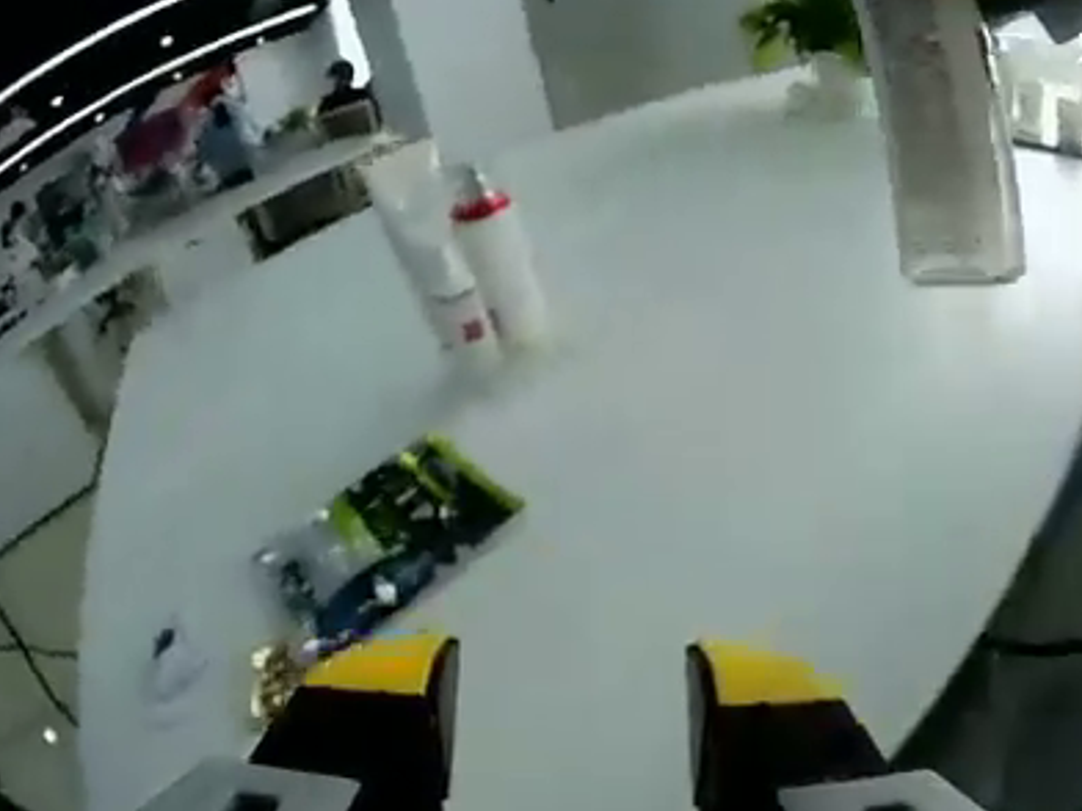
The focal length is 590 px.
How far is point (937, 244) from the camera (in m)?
0.106
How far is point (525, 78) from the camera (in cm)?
269.4
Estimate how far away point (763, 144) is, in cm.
85.5
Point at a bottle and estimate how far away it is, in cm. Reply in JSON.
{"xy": [484, 216], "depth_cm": 40.5}
